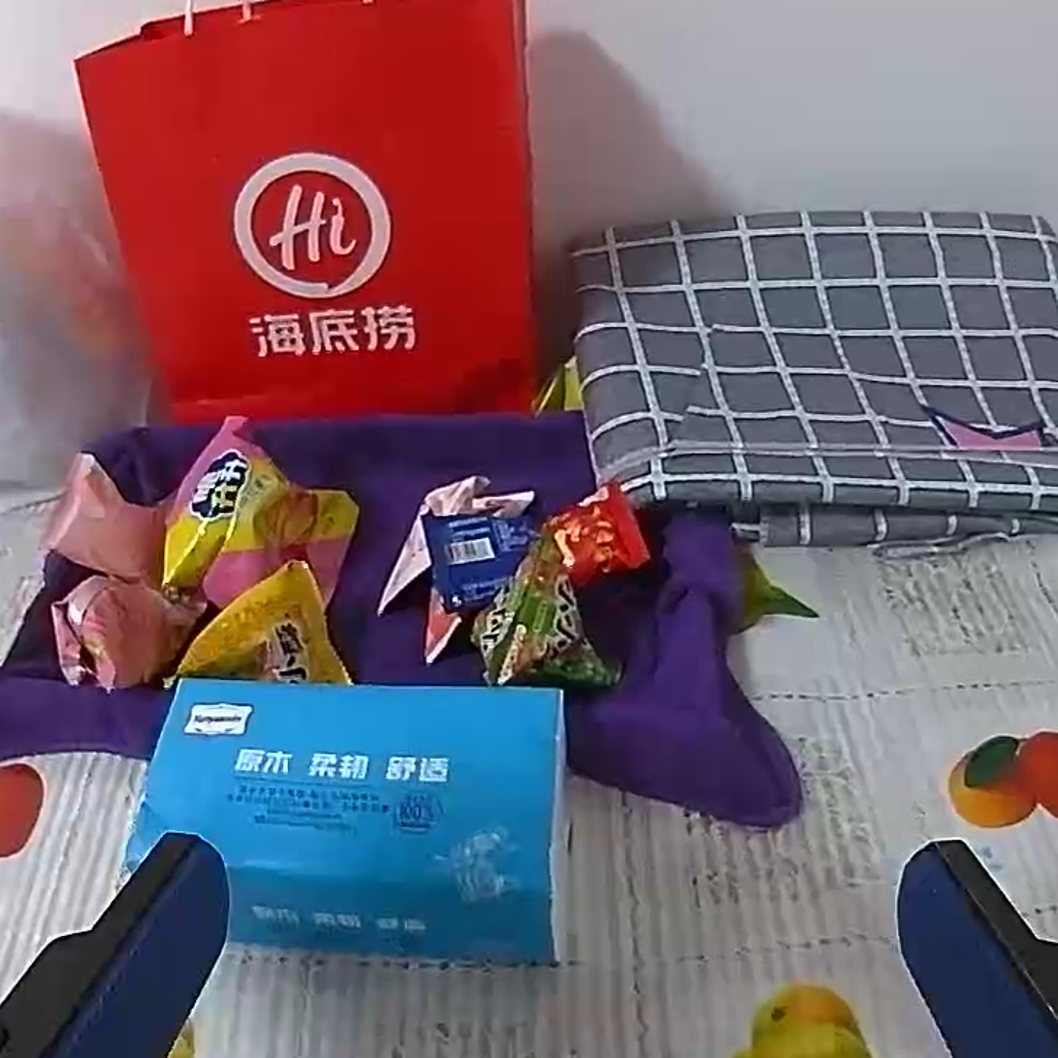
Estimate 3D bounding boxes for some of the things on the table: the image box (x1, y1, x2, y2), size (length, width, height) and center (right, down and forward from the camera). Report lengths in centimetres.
blue tissue box: [126, 680, 564, 964]; [15.4, 8.6, 6.0]; [-6.5, 11.0, 31.5] cm

